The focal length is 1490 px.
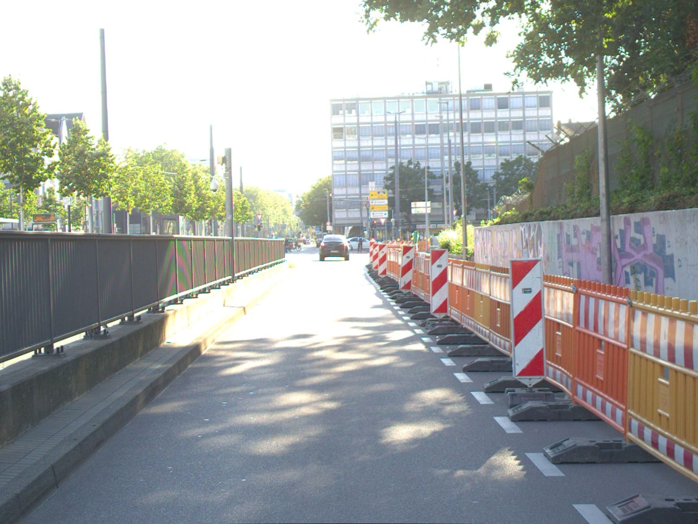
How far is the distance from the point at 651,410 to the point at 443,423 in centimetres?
301

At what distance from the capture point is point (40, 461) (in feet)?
29.8

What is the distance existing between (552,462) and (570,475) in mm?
500

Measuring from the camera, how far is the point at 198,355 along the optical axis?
56.5ft

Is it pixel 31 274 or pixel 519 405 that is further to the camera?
pixel 519 405

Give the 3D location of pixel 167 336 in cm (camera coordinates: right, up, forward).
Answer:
(-215, -87, 1768)

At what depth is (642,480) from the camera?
30.3 ft

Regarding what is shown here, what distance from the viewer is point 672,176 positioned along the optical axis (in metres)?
27.5

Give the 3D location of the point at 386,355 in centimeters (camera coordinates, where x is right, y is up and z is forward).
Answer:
(47, -117, 1884)

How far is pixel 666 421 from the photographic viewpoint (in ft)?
29.7

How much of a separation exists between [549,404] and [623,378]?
2.16m

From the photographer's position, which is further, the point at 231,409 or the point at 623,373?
the point at 231,409

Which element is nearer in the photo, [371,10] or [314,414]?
[314,414]

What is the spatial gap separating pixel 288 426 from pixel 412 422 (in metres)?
1.00

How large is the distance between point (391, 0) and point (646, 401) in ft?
79.5

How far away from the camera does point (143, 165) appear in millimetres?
63534

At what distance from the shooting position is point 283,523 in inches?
311

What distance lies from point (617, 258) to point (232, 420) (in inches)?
531

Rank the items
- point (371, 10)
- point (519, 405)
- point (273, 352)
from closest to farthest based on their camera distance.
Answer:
point (519, 405), point (273, 352), point (371, 10)

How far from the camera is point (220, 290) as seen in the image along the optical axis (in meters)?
26.8

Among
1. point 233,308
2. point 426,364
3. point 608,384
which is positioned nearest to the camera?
point 608,384

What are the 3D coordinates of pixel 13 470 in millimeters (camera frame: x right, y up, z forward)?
(-1948, -1199, 8675)

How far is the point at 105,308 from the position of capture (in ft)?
47.2
